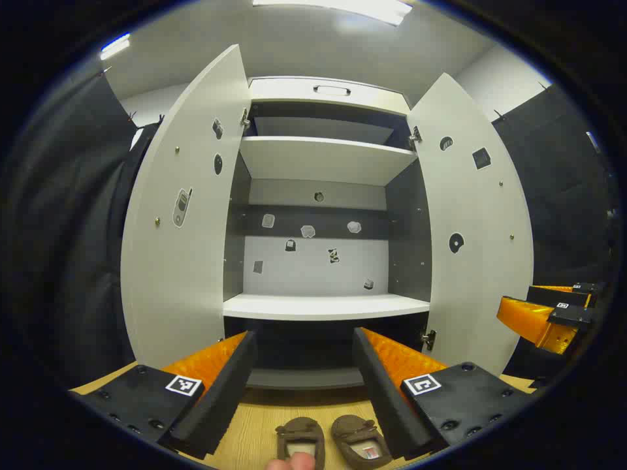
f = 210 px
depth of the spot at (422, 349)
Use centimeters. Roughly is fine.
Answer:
38
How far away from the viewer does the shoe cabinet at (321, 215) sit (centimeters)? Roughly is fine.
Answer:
77
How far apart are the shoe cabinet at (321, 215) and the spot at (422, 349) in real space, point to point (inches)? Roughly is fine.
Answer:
24
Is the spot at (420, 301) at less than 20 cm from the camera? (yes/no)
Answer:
no
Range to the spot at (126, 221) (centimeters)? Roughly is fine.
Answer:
14
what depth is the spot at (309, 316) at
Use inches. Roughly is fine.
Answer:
16
